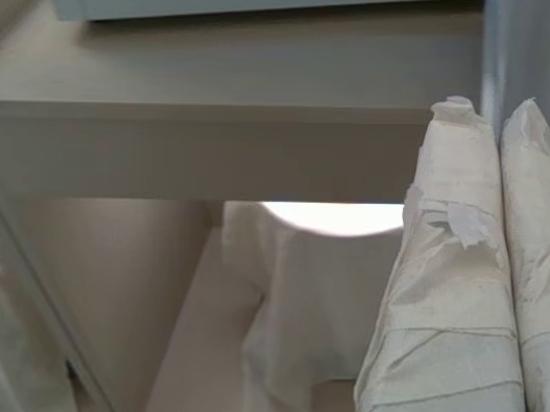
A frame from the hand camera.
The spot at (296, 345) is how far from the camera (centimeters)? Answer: 83.2 centimetres
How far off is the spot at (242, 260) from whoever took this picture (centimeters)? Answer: 88.5 centimetres
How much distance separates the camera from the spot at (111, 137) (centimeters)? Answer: 54.1 centimetres
